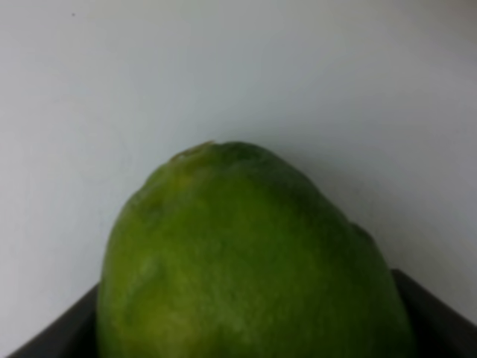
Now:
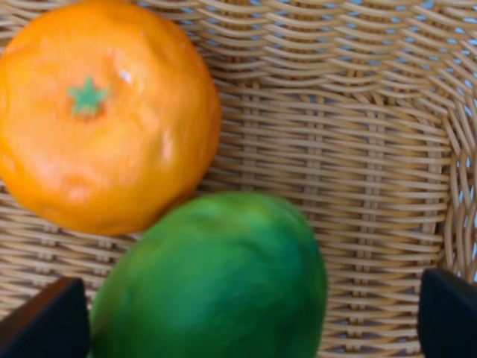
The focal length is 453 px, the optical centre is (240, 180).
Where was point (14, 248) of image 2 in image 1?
out of view
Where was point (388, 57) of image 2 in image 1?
out of view
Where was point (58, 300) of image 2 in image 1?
on the gripper
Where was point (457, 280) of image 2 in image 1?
on the gripper
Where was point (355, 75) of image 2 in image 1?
out of view
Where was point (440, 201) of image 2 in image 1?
out of view
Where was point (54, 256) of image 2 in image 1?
out of view
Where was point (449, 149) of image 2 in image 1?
out of view
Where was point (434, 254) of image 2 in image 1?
out of view
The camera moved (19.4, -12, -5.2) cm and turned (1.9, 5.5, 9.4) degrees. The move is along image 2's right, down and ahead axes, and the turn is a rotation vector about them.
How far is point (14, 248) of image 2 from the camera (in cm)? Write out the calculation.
Match in image 1: out of view, so can't triangulate
Estimated depth ≈ 19.0 cm
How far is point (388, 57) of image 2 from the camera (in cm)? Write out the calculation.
Match in image 1: out of view, so can't triangulate
Estimated depth ≈ 18.9 cm
